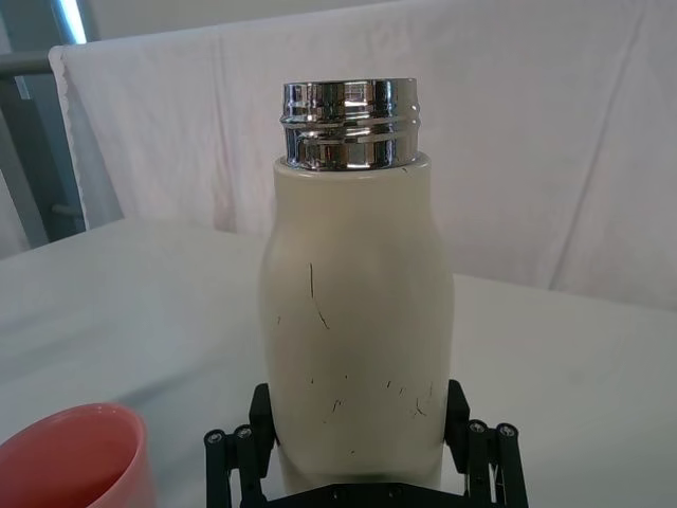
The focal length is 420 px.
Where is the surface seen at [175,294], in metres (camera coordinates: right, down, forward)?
(-0.199, 0.041, 0.495)

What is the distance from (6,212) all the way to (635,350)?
1.308 meters

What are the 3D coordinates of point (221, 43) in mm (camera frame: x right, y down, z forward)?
(-185, -332, 633)

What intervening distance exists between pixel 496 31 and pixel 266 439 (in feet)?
1.534

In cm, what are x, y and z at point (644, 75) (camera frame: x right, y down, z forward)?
(28.9, -17.7, 39.5)

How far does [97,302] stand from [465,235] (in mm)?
456

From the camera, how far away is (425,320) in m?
0.128

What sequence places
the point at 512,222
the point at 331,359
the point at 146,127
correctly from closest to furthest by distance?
the point at 331,359
the point at 512,222
the point at 146,127

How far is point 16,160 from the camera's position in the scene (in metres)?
1.024

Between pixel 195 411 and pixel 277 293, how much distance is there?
23.3cm

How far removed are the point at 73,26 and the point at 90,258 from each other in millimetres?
914

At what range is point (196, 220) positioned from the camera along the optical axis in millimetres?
799

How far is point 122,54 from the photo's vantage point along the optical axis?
73.6cm

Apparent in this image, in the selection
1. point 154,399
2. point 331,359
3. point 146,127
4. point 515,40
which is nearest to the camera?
point 331,359

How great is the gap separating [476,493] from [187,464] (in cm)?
20.7

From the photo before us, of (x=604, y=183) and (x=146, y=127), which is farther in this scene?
(x=146, y=127)

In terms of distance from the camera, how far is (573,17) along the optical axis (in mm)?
406

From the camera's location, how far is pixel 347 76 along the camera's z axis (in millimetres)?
547

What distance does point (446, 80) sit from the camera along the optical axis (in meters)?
0.484

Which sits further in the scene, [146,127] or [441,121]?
[146,127]

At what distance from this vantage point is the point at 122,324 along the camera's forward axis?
0.436 m

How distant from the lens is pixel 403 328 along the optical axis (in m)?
0.124
